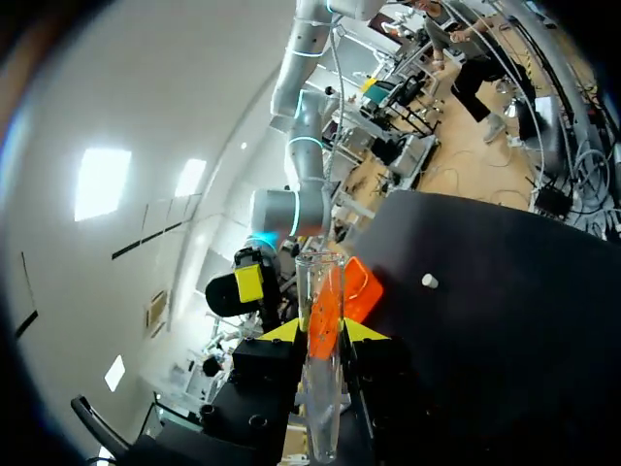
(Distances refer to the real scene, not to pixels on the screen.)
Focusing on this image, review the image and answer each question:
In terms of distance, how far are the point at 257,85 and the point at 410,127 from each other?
270.6 cm

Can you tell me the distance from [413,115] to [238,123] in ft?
9.636

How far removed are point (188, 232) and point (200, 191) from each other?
2.806ft

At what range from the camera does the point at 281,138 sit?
4.626 metres

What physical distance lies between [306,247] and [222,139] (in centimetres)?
265.7

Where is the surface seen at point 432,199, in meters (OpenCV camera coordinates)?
(0.280, -0.109, 0.453)

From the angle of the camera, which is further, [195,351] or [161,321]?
[195,351]

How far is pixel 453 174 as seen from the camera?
1.428m

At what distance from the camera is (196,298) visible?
5417 millimetres

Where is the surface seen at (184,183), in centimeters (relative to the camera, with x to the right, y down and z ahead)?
(-198.4, -86.9, 246.1)

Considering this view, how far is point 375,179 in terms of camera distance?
319.1 cm

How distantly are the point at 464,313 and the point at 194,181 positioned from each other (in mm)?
3495

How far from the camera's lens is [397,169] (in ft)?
6.434

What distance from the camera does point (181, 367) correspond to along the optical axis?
128.18 inches

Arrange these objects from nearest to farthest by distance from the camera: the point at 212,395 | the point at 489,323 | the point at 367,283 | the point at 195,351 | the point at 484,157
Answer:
1. the point at 489,323
2. the point at 367,283
3. the point at 484,157
4. the point at 212,395
5. the point at 195,351

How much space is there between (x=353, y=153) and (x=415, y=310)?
4.727 meters

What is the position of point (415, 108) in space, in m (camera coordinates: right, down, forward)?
(1.652, -2.335, 2.722)

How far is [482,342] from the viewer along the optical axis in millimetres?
191

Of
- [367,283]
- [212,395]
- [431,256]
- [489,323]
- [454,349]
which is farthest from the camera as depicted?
[212,395]

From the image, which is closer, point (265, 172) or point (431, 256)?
point (431, 256)

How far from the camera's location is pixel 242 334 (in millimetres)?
2601

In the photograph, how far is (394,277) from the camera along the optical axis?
46.5 cm
